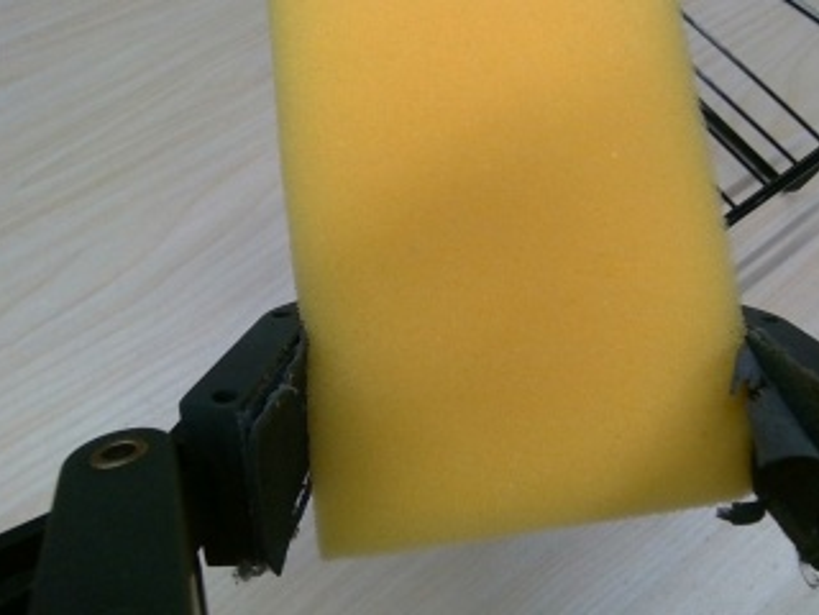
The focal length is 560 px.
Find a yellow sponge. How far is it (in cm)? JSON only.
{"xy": [518, 301], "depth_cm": 8.6}
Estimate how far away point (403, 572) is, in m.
0.193
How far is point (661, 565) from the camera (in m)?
0.197
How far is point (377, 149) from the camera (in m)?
0.088
